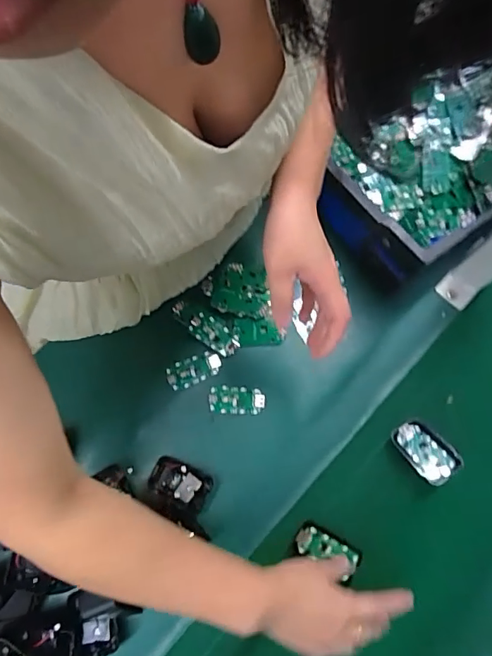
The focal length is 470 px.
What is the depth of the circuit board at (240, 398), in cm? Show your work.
Edges: (207, 398), (266, 403)
Actual size ≈ 6.9 cm
Size in the image = √((266 - 207)² + (403 - 398)²) = 59 px
Distance = focal length · actual size / size in the image = 470 · 6.9 / 59 = 55.0 cm
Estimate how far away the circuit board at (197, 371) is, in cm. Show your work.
Edges: (167, 381), (222, 359)
Actual size ≈ 7.1 cm
Size in the image = √((222 - 167)² + (381 - 359)²) = 59 px
Distance = focal length · actual size / size in the image = 470 · 7.1 / 59 = 56.6 cm
